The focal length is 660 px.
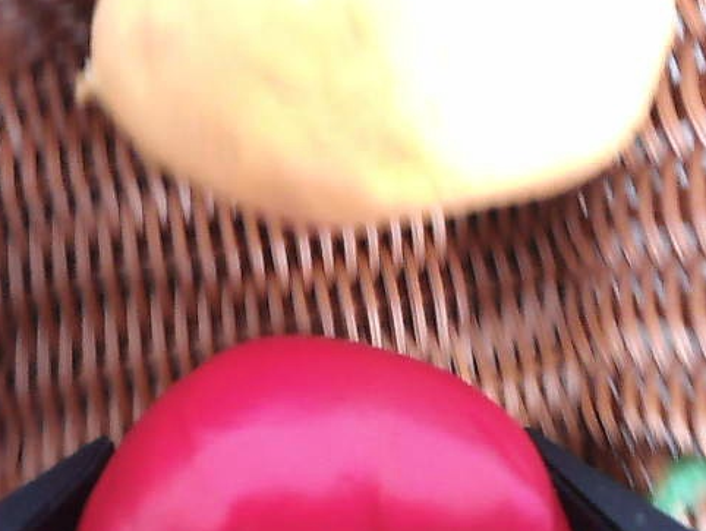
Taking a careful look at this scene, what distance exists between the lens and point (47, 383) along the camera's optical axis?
14.8 cm

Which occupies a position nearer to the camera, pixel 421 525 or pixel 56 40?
pixel 421 525

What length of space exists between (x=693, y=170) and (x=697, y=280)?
0.020 m

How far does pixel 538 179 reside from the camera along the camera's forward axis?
0.107 m

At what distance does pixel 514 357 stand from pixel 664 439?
0.036 m

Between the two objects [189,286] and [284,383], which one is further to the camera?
[189,286]

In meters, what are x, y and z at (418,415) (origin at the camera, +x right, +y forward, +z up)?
(0.008, 0.086, -0.019)

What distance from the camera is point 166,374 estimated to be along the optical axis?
0.493ft

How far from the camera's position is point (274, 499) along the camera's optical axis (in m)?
0.076

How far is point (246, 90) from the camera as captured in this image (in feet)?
0.299

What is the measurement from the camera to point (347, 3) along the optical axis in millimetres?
87

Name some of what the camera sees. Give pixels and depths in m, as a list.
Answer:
- orange fruit (390, 66): 0.090 m
- tomato (322, 505): 0.076 m

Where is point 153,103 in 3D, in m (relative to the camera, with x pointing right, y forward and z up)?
(-0.030, 0.101, 0.025)

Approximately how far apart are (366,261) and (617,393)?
2.42 inches

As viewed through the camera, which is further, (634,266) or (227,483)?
(634,266)

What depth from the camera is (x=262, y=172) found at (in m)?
0.102

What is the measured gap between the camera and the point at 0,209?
147 millimetres
